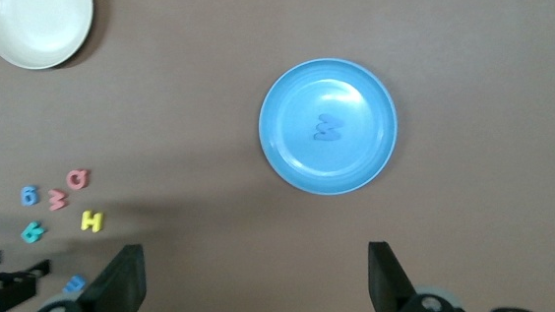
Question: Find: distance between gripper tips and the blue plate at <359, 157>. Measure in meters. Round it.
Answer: 0.42 m.

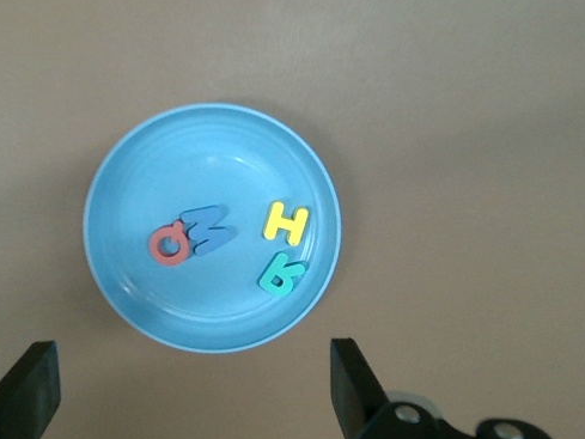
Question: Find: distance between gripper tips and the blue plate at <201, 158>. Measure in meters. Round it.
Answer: 0.22 m.

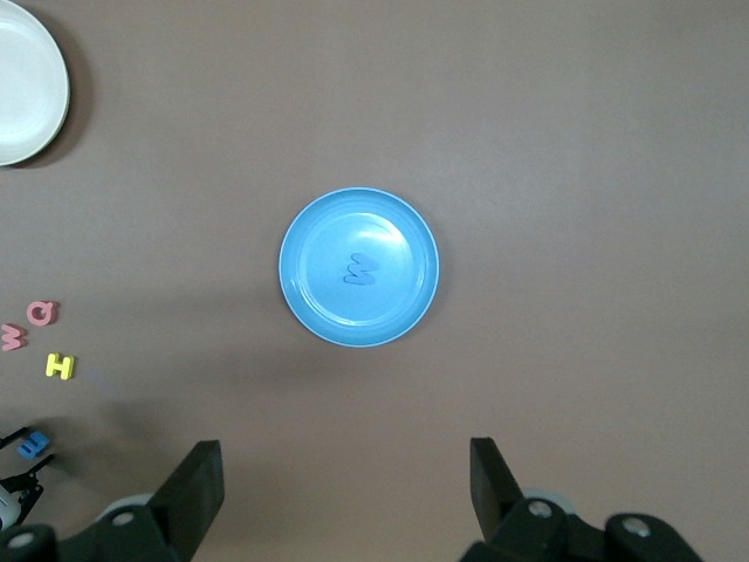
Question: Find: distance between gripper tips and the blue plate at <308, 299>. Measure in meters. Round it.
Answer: 0.42 m.

